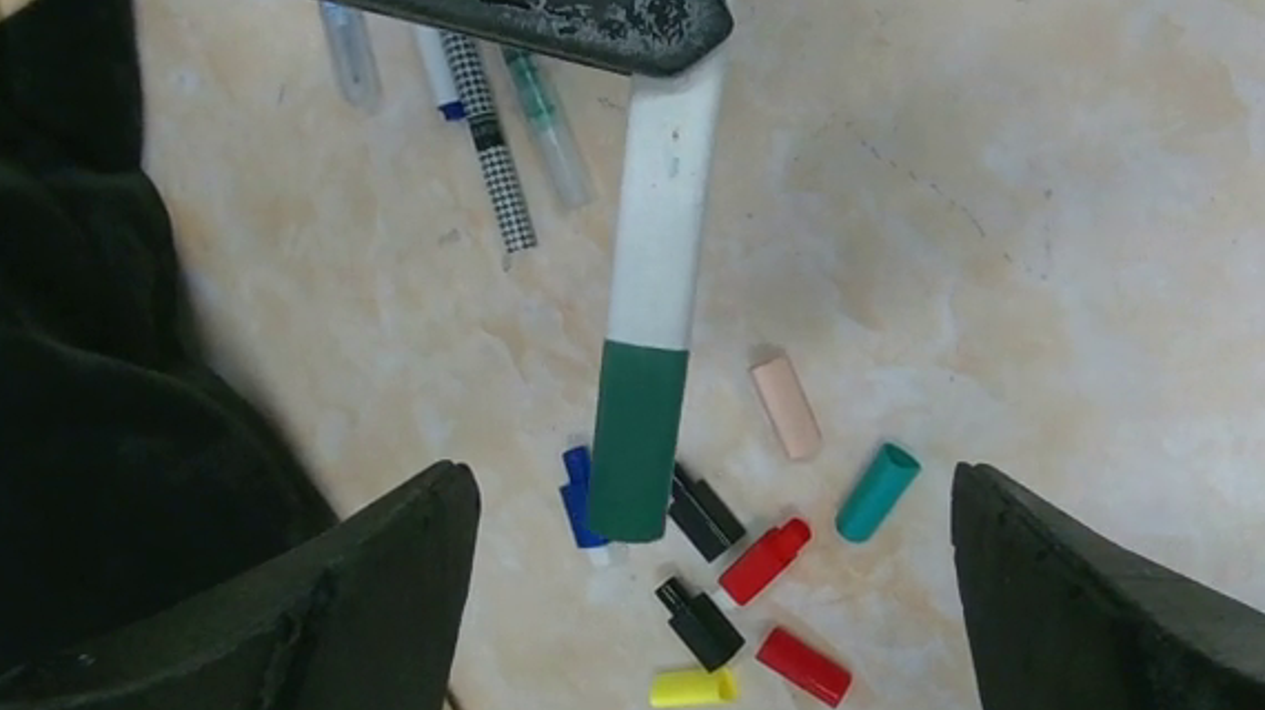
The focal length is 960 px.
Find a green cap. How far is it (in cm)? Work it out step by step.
Position in the image: (638, 435)
Edges: (620, 542), (646, 347)
Apparent span = sqrt((646 - 620)^2 + (542 - 347)^2) = 197 px
Physical span ≈ 3.0 cm
Depth = focal length * physical span / apparent span = 960 * 3.0 / 197 = 14.6 cm
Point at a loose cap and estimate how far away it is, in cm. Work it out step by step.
Position in the image: (766, 560)
Edges: (730, 595), (805, 520)
Apparent span = sqrt((805 - 730)^2 + (595 - 520)^2) = 106 px
Physical span ≈ 3.5 cm
Depth = focal length * physical span / apparent span = 960 * 3.5 / 106 = 31.7 cm
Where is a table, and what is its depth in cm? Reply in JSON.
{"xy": [1199, 171], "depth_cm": 22.9}
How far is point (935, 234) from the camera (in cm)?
26.2
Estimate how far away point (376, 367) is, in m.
0.37
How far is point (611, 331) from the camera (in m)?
0.14
